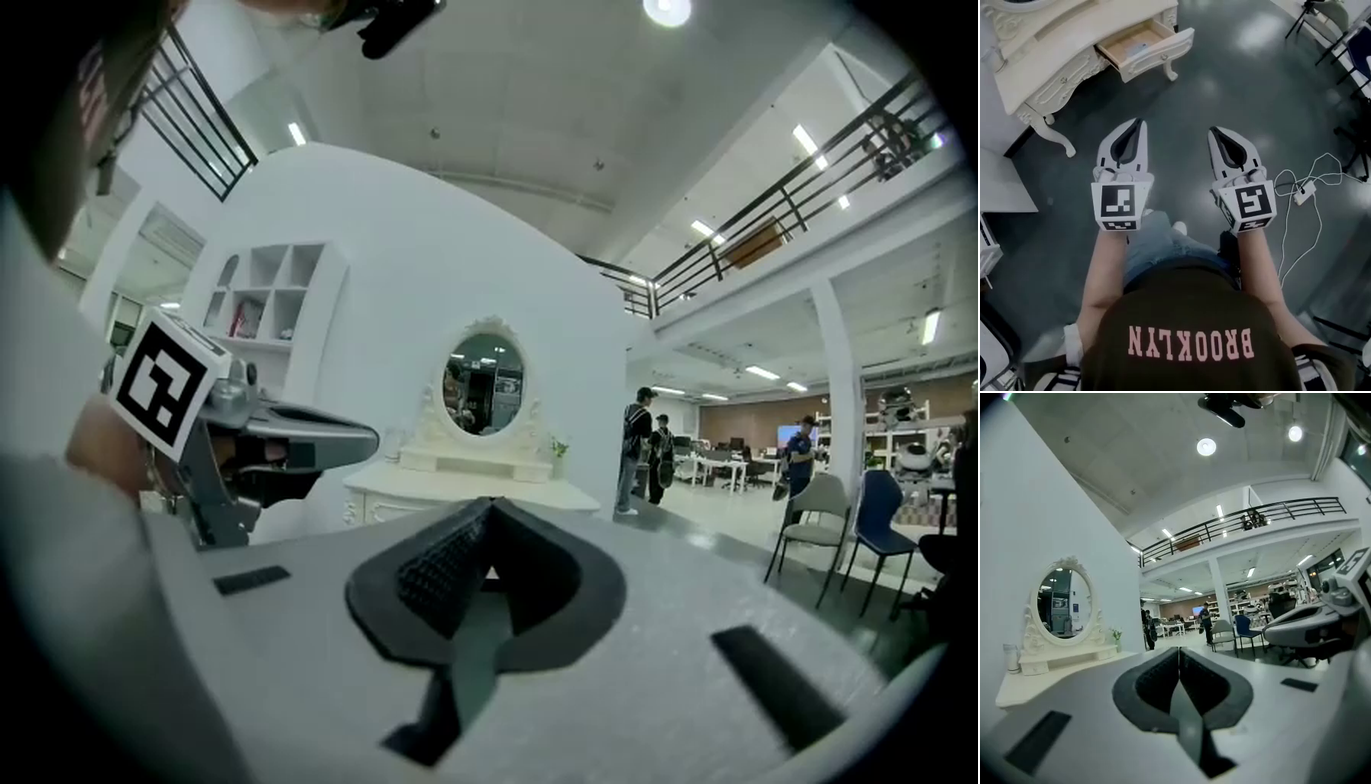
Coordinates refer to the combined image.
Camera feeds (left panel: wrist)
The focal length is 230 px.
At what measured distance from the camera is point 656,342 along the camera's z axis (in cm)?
331.1

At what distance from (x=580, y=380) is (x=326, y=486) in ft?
5.22

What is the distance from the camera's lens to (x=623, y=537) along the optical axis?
2.61 inches

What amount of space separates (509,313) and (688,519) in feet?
12.15

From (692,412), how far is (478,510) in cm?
761.8

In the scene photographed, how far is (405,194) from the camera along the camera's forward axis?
136.0cm

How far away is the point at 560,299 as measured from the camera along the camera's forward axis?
137.6cm

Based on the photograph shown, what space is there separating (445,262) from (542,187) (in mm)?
4741

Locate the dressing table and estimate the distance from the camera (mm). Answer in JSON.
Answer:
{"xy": [466, 494], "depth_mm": 816}

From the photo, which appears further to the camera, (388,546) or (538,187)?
(538,187)

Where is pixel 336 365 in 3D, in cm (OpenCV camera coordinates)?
(-90.3, -10.4, 117.2)

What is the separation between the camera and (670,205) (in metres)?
2.94

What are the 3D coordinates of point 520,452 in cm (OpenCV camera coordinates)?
(14.5, 37.0, 119.1)

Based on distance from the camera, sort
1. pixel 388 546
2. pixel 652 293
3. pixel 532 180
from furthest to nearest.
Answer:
pixel 532 180
pixel 652 293
pixel 388 546

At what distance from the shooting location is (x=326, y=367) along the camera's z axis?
3.819 feet

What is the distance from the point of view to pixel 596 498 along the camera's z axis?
1242mm

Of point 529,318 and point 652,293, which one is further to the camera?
point 652,293

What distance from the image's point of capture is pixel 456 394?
4.053ft
